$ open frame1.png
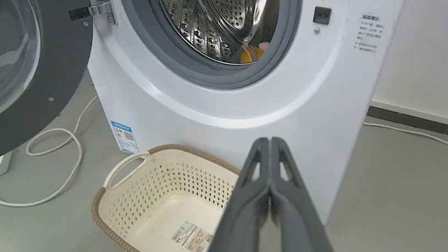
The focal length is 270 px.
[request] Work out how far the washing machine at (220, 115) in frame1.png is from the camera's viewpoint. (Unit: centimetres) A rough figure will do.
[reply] 58 cm
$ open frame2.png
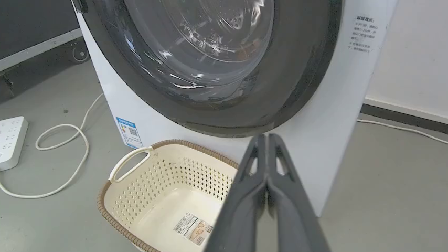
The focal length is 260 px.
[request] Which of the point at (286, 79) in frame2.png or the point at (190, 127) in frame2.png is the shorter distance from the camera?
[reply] the point at (286, 79) in frame2.png
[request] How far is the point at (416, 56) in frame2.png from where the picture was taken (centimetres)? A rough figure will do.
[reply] 76 cm
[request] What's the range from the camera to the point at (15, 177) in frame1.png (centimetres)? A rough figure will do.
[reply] 83 cm
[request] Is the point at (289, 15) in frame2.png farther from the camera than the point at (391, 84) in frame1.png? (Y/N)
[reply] N
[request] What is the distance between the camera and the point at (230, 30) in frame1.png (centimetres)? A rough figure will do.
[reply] 87 cm
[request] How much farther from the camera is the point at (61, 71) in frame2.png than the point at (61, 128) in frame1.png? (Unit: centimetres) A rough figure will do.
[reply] 34 cm
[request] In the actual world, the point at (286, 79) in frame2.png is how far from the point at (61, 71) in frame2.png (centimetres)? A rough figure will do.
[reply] 133 cm
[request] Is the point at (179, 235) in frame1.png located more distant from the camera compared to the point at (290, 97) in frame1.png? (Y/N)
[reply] Y
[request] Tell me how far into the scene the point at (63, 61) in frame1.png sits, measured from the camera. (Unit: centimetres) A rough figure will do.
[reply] 53 cm
